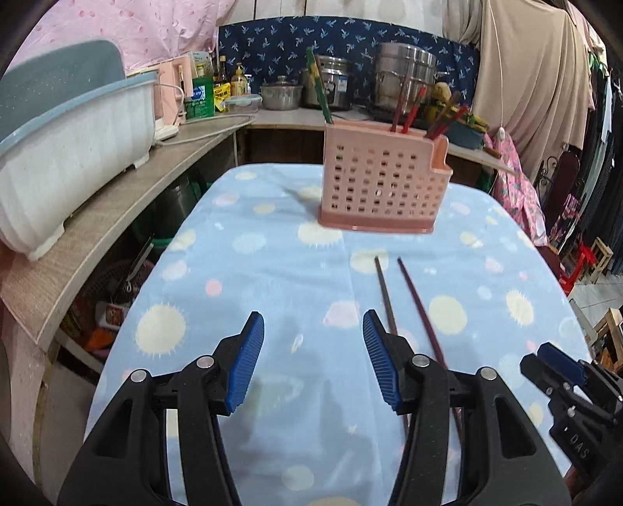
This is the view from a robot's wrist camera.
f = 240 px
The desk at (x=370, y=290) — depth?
Roughly 26.1 cm.

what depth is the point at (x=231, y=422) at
Around 15.0 cm.

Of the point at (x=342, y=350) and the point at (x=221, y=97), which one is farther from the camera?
The point at (x=221, y=97), it's more distant.

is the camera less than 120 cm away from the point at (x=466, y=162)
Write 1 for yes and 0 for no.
1

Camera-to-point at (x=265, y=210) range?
The depth is 36.9 cm.

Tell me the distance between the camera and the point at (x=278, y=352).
20.4 cm or so.

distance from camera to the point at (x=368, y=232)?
Roughly 33.9 cm from the viewpoint.

